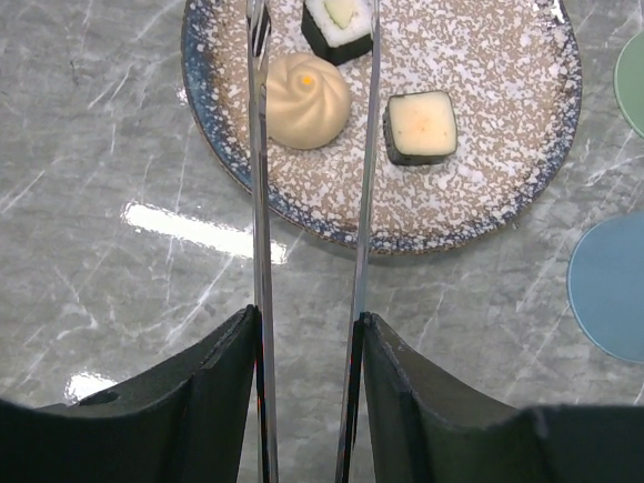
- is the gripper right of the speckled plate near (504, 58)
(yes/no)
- No
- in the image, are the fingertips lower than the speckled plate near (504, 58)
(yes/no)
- Yes
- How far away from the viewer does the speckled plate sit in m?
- 0.313 meters
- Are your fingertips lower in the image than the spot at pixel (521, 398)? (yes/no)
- No
